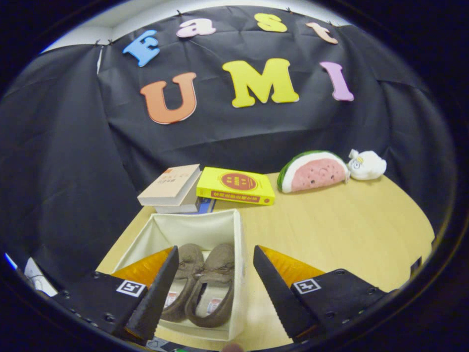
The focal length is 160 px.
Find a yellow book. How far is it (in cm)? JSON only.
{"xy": [231, 185], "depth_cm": 54.6}
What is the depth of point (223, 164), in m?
0.879
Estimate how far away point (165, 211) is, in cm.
54.1
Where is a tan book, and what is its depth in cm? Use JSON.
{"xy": [167, 190], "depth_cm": 54.5}
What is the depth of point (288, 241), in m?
0.351
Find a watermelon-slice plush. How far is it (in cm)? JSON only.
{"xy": [317, 169], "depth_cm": 51.6}
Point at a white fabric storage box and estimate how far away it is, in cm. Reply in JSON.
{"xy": [207, 229], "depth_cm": 30.9}
